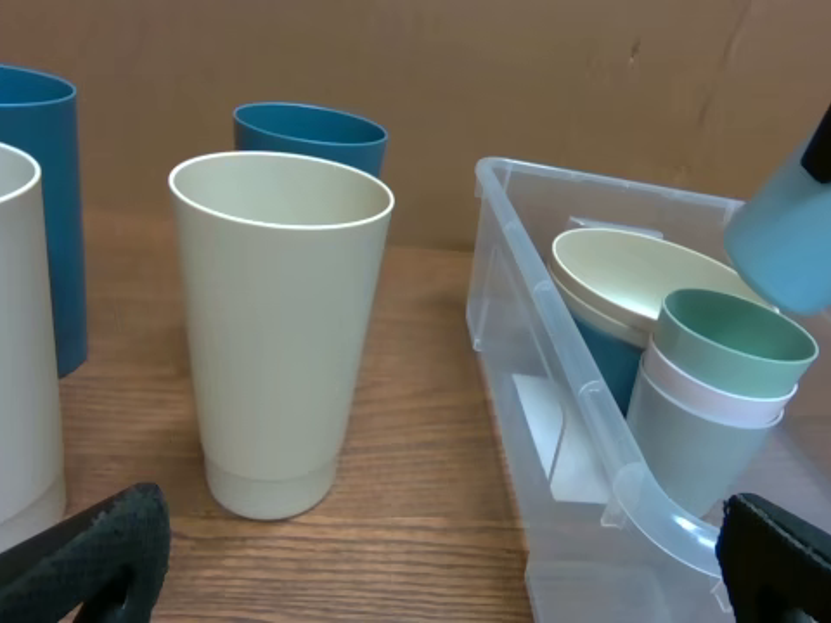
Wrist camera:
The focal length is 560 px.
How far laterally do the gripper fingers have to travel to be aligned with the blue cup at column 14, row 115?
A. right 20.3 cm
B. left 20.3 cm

B. left 20.3 cm

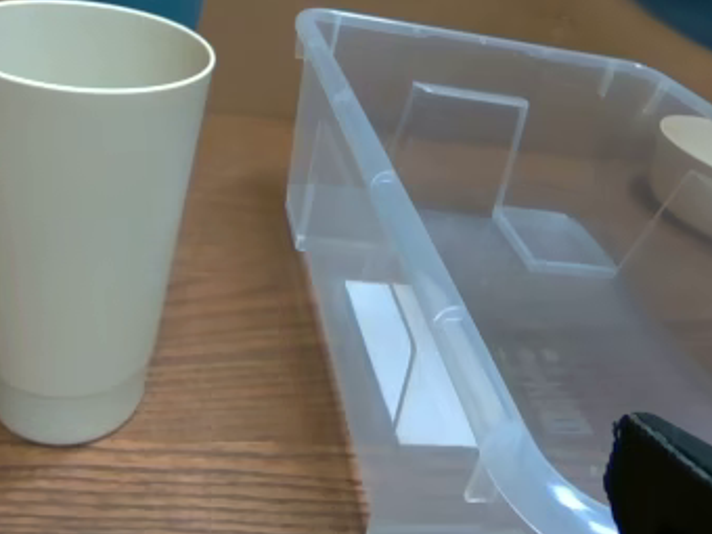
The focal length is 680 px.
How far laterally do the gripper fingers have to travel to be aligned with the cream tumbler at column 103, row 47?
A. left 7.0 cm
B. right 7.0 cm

A. left 7.0 cm

